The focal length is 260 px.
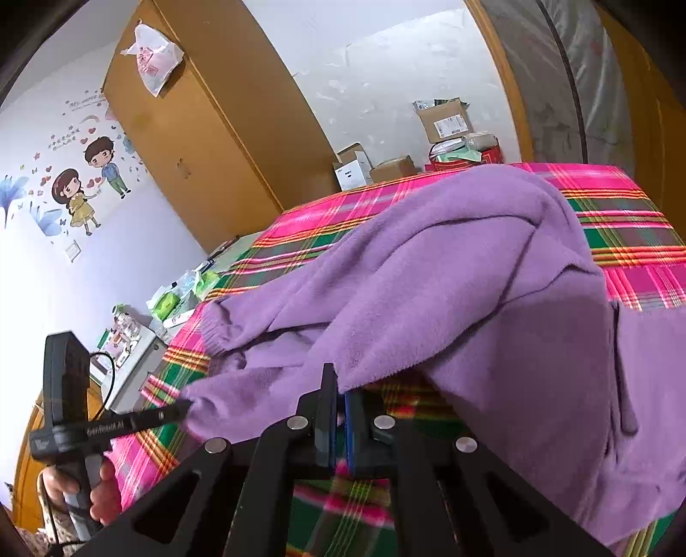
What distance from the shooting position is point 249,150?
85.8 centimetres

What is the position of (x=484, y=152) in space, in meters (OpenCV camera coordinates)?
(0.537, -0.553, 0.758)

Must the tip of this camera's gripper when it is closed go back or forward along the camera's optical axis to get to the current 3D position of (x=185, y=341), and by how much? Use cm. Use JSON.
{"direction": "forward", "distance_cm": 26.1}

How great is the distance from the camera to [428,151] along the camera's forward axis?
1063 mm

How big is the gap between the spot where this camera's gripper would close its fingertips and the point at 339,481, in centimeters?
8.6

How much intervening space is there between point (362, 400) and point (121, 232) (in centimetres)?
165.6

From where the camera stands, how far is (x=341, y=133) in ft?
3.902

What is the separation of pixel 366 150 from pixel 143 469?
1.471m

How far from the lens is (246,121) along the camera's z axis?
0.824 m

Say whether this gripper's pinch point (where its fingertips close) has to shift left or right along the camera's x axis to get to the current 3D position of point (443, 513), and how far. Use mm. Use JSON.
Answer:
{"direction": "right", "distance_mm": 22}

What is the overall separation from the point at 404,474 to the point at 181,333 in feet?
1.572

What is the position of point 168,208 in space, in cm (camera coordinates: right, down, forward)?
(-106.0, -57.3, 130.1)

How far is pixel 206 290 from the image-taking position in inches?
30.04

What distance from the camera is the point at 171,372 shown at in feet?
1.128

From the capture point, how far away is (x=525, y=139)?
77.7 cm

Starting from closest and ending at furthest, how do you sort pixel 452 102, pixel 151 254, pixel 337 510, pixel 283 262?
pixel 337 510
pixel 283 262
pixel 452 102
pixel 151 254

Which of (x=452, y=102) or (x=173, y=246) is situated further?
(x=173, y=246)

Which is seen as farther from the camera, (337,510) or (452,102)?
(452,102)

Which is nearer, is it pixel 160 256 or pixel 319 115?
pixel 319 115

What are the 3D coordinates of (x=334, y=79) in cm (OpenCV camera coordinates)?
(-2.6, -108.6, 95.2)

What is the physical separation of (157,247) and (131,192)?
395 mm

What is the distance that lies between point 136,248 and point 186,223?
35.9 centimetres

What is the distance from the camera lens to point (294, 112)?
1032 mm

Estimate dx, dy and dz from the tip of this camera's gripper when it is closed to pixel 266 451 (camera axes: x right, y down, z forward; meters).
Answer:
(-0.022, 0.006, -0.066)

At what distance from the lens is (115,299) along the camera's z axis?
108.3 cm

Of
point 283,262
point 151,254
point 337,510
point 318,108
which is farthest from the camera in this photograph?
point 151,254

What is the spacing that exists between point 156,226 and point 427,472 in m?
1.725
